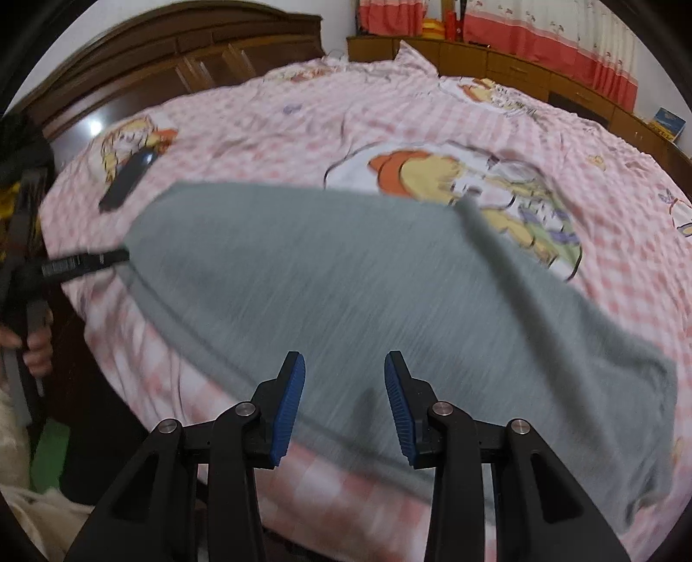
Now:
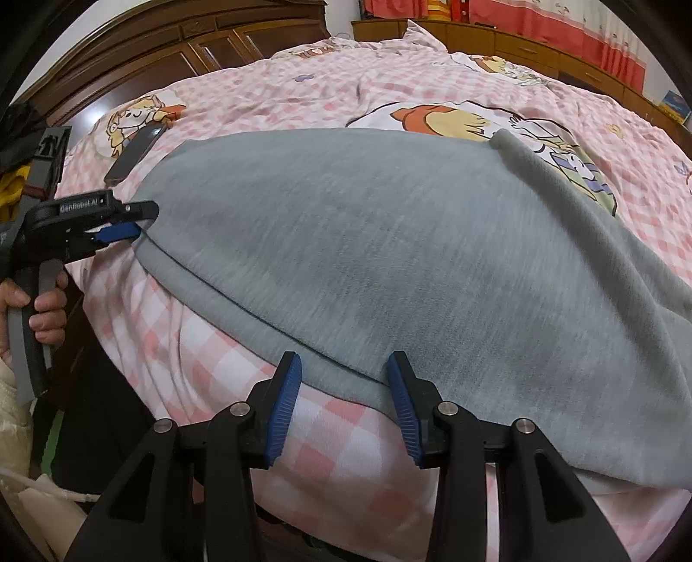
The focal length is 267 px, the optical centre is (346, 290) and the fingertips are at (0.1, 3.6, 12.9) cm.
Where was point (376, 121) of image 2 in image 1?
[353, 173]
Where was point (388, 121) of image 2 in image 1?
[364, 173]
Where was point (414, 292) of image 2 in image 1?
[361, 363]
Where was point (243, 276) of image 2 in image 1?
[228, 336]
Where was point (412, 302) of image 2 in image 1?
[359, 371]
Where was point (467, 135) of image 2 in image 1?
[435, 195]
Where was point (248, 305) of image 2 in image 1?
[233, 361]
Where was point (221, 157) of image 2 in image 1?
[207, 211]
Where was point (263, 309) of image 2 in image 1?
[244, 367]
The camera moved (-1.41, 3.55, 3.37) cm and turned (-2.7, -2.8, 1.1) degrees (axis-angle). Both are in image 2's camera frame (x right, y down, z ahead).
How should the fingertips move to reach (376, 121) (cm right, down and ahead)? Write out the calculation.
In image 1: (353, 173)
Lens distortion: too large to triangulate
Depth by eye ≈ 25.6 cm
Right of the camera ≈ 3.4 cm
Down from the camera ≈ -19.1 cm
Offset = (right, down, depth) - fingertips = (3.4, -19.1, 25.6) - (0.1, 3.6, 12.9) = (3.3, -22.7, 12.7) cm
Between the fingers? no
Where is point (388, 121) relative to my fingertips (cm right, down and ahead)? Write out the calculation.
In image 1: (364, 173)
Lens distortion: too large to triangulate
Depth by eye ≈ 25.0 cm
Right of the camera ≈ 4.6 cm
Down from the camera ≈ -18.8 cm
Offset = (right, down, depth) - fingertips = (4.6, -18.8, 25.0) - (0.1, 3.6, 12.9) = (4.5, -22.4, 12.1) cm
Between the fingers? no
